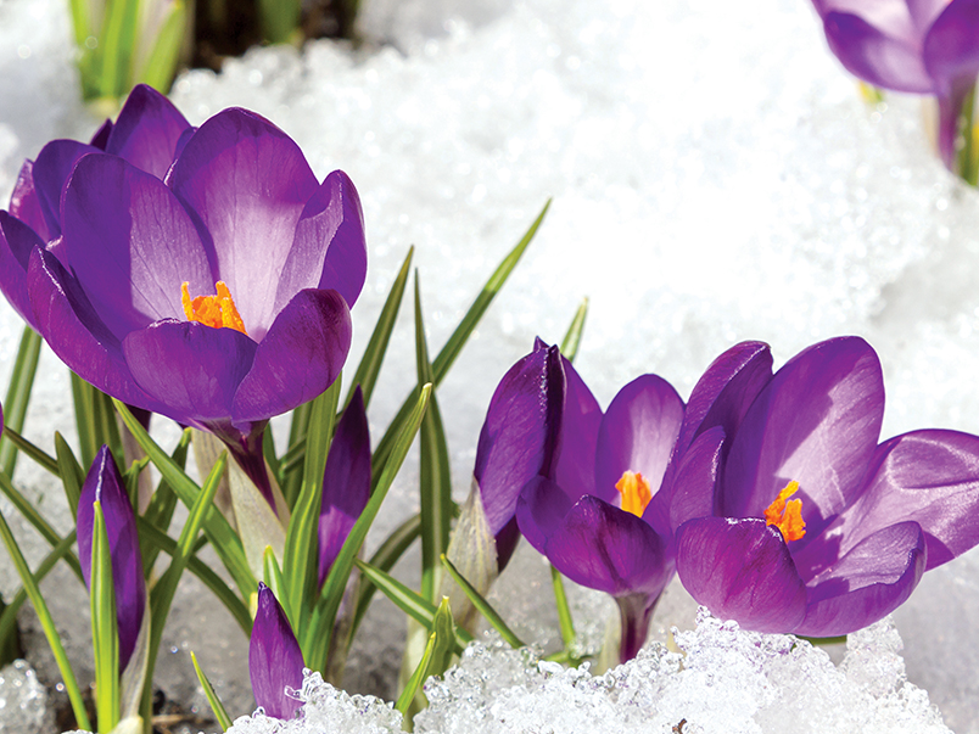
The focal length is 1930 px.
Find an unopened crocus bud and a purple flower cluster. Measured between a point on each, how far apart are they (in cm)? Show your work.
Unopened crocus bud: pixel (274, 660), depth ≈ 28.8 cm
Purple flower cluster: pixel (738, 487), depth ≈ 28.3 cm
Offset in the image plane ≈ 7.3 cm
Depth offset = 28.8 - 28.3 = 0.5 cm
Straight-line distance = sqrt(offset in the image plane^2 + depth offset^2) = sqrt(7.3^2 + 0.5^2) = 7.3 cm
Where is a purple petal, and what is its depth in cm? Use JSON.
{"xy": [247, 206], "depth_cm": 27.8}
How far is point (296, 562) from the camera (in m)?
0.30
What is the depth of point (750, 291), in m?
0.42
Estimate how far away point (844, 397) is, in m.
0.28
